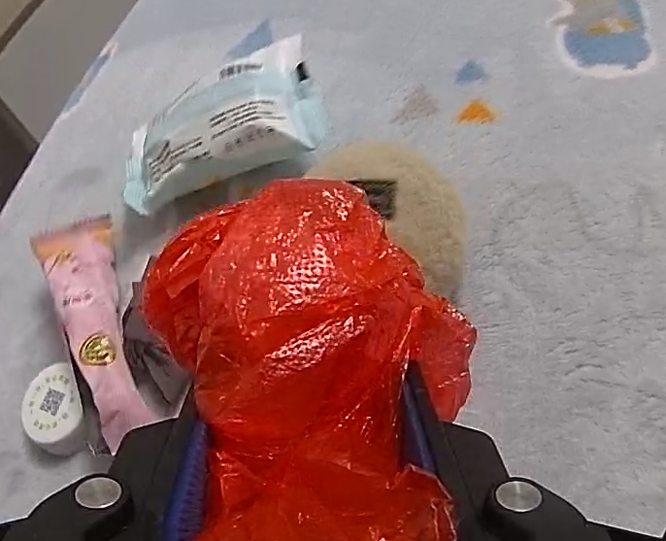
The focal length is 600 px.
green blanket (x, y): Not visible
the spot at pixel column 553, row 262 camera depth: 21.2 cm
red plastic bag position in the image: column 314, row 419
